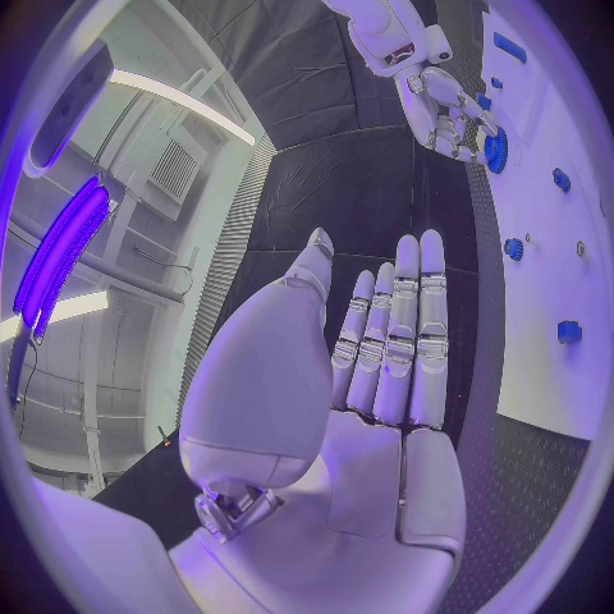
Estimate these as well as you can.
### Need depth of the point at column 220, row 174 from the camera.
Approx. 163.8 centimeters.

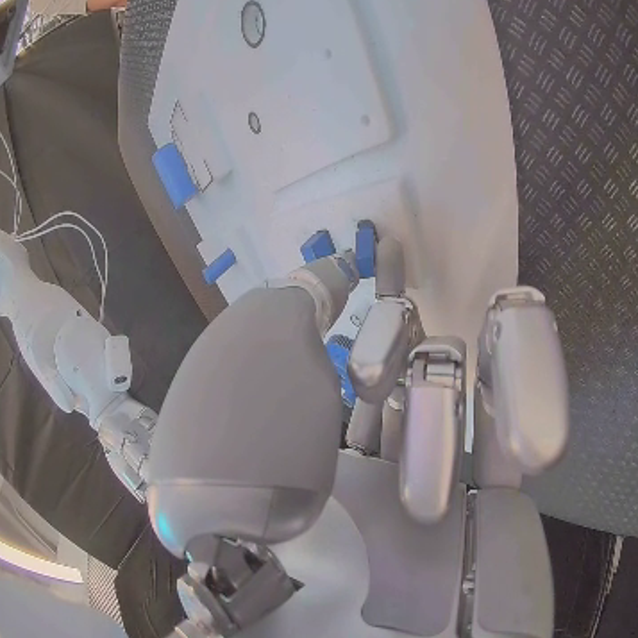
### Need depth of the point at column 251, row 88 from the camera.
Approx. 12.1 centimeters.

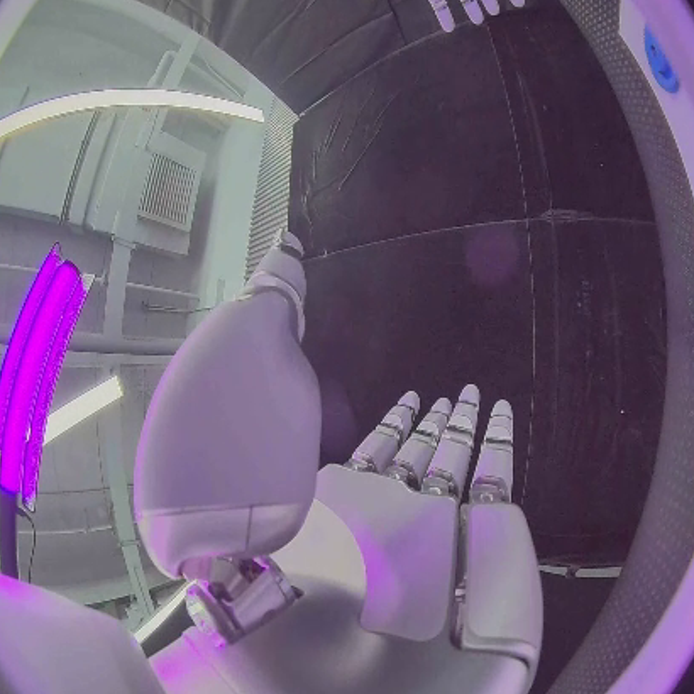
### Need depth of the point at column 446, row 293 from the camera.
Approx. 63.4 centimeters.

